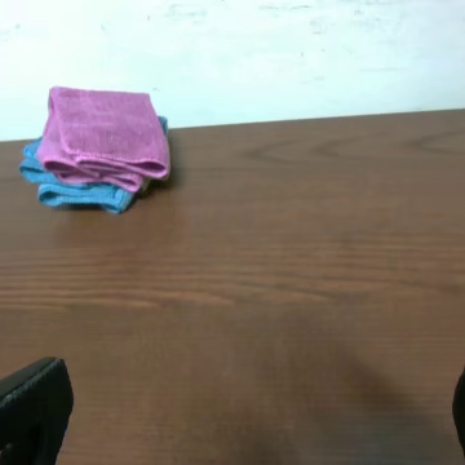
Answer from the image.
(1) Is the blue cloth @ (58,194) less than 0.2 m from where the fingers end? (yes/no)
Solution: no
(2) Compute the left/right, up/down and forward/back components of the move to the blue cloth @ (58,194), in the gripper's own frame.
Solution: left: 0.209 m, down: 0.083 m, forward: 0.338 m
